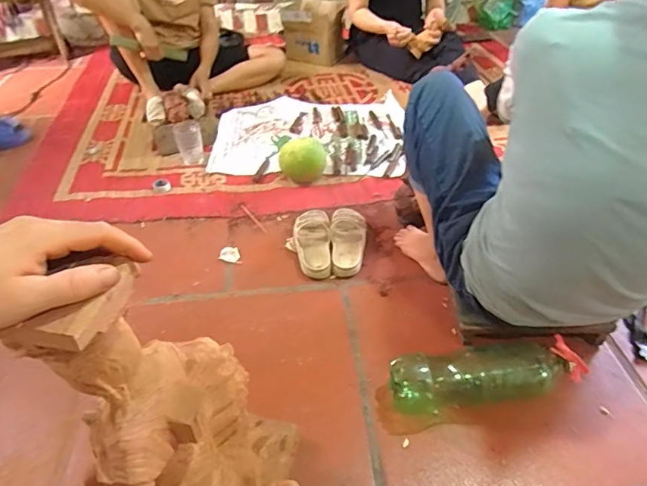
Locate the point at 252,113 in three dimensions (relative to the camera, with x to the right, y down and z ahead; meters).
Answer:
(-0.256, -0.469, 1.726)

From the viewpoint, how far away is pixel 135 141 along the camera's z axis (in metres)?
1.627

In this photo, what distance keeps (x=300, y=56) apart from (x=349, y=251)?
1405 millimetres

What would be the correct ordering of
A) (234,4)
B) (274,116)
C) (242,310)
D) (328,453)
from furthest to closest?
(234,4), (274,116), (242,310), (328,453)

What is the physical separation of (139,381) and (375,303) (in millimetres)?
678

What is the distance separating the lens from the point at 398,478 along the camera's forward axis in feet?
2.456

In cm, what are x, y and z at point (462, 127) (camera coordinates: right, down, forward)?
(26.2, -21.7, 88.4)

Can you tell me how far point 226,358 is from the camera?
2.037 ft

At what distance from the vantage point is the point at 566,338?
3.104 ft

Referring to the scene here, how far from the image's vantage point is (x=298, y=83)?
1.997m

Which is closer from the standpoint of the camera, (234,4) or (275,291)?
(275,291)

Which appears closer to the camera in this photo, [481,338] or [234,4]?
[481,338]

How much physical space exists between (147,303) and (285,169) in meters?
0.549

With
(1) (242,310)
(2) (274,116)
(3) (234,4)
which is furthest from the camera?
(3) (234,4)

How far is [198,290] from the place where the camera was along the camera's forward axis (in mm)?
1075

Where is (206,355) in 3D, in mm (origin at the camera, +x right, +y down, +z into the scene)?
(-148, 144, 603)

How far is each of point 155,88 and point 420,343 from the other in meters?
1.483

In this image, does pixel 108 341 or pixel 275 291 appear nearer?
pixel 108 341

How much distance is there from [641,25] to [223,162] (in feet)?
3.858

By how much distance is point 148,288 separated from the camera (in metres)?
1.063

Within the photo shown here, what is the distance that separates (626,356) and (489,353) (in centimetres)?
31.6

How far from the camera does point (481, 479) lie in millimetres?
739

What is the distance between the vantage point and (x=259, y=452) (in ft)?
2.361
